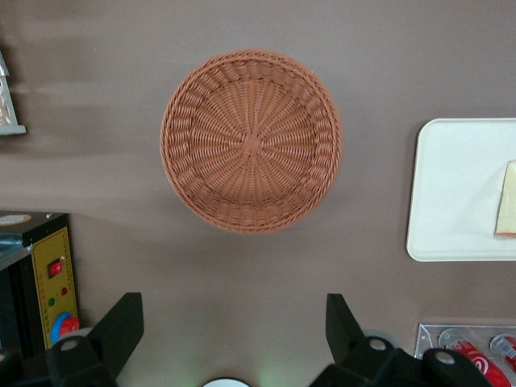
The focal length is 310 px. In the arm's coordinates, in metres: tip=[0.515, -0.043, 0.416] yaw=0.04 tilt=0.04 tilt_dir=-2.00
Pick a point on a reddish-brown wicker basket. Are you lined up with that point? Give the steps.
Reddish-brown wicker basket: at (251, 151)
Where the gripper would land: (256, 181)
Offset right in the picture: about -0.007 m
Offset up in the picture: about 0.053 m
Picture right, in the arm's axes = (cos(yaw), sin(yaw)) = (cos(0.04), sin(0.04)) = (0.999, 0.040)
Picture up, in the arm's axes = (-sin(yaw), cos(yaw)) = (-0.040, 0.999)
Move = offset right * picture right + offset up * picture up = -0.007 * (0.999, 0.040) + 0.053 * (-0.040, 0.999) = (-0.009, 0.053) m
Goal = tip + move = (0.515, -0.043) + (-0.009, 0.053) = (0.506, 0.010) m
Length of the move = sqrt((-0.009)^2 + 0.053^2) = 0.054 m
Lined up (within 0.02 m)? 0.054 >= 0.02, so no
